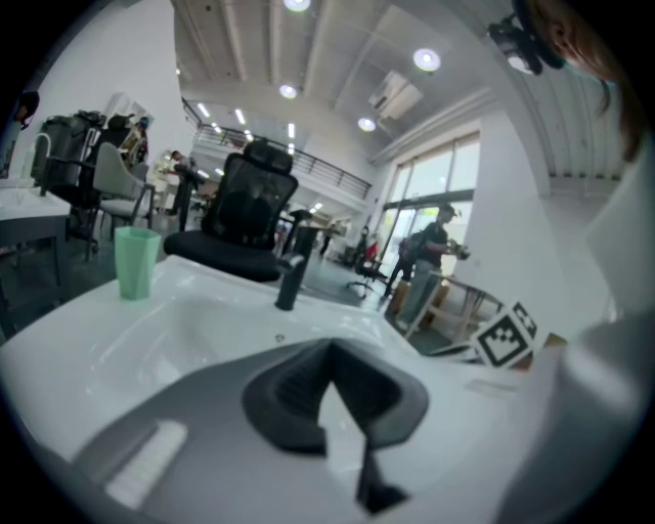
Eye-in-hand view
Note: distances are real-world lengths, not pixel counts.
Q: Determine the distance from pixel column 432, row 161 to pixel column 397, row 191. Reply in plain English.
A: My estimate is 1.51m.
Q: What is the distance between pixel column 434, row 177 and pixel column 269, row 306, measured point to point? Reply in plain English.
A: Straight line: 4.84m.
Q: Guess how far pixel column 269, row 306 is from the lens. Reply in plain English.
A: Approximately 0.30m.
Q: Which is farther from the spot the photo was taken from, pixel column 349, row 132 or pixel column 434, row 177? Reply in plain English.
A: It's pixel column 349, row 132.
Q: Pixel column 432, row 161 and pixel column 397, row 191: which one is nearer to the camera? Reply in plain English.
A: It looks like pixel column 432, row 161 is nearer.
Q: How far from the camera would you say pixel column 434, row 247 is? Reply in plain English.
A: 1.50m from the camera.
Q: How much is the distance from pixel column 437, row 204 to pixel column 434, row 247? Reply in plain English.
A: Estimated: 2.45m.
